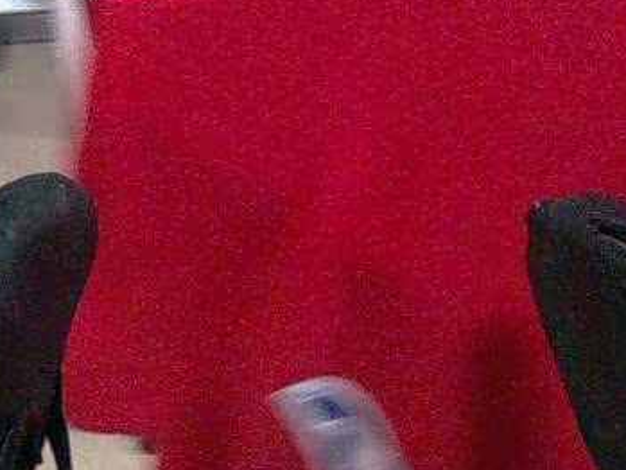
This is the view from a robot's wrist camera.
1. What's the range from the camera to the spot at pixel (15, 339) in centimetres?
The spot at pixel (15, 339) sits about 6.9 cm away.
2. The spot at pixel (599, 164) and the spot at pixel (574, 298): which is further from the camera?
The farther one is the spot at pixel (599, 164).
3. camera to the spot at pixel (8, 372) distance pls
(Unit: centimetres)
Estimated at 6.8 cm.
